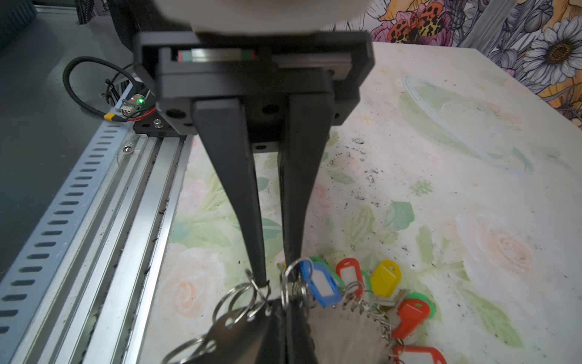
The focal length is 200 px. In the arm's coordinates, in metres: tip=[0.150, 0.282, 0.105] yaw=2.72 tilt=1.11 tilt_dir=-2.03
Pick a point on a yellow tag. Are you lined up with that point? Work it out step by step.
Yellow tag: pixel (385, 279)
Where the gripper would land if it went straight down: (275, 330)
Gap right in the image ≈ 0.099 m
Gap up in the image ≈ 0.035 m
Image right, in the arm's axes = (cos(yaw), sin(yaw)) = (cos(2.72), sin(2.72)) = (-0.912, 0.409)
Image up, in the arm's axes = (-sin(yaw), cos(yaw)) = (-0.409, -0.912)
Move = gap right × image right + gap up × image up = 0.099 × (-0.912, 0.409) + 0.035 × (-0.409, -0.912) = (-0.105, 0.009) m
Goal = tip + move = (0.150, 0.282) + (-0.105, 0.009) = (0.045, 0.291) m
Distance to move = √((-0.105)² + 0.009²) = 0.105 m
Lined up (within 0.02 m)? 0.105 ≥ 0.02, so no
